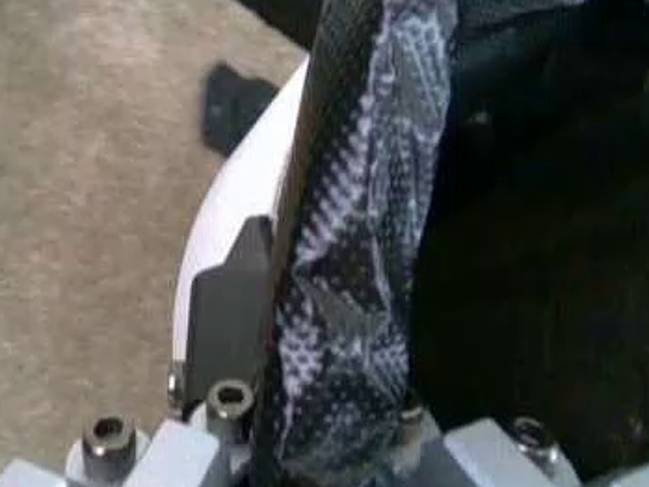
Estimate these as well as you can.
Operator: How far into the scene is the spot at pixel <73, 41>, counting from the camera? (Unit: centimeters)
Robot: Estimated at 40.5 centimeters.
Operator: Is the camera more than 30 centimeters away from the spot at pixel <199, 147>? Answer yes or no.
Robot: yes
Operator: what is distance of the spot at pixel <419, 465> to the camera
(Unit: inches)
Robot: I'd estimate 3.5 inches.
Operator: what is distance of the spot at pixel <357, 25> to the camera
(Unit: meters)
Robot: Depth: 0.087 meters.
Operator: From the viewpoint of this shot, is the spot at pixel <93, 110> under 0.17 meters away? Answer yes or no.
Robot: no
